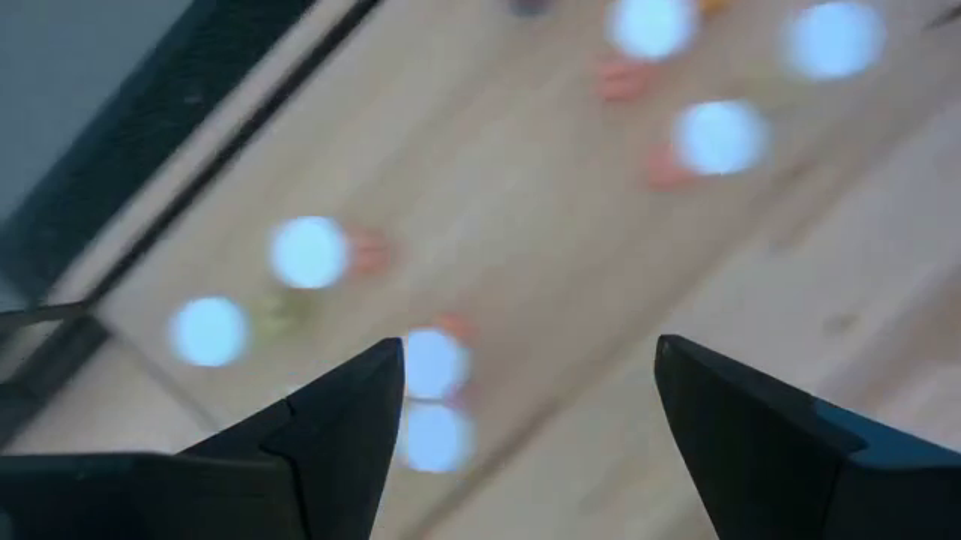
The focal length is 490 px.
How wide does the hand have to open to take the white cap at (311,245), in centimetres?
3 cm
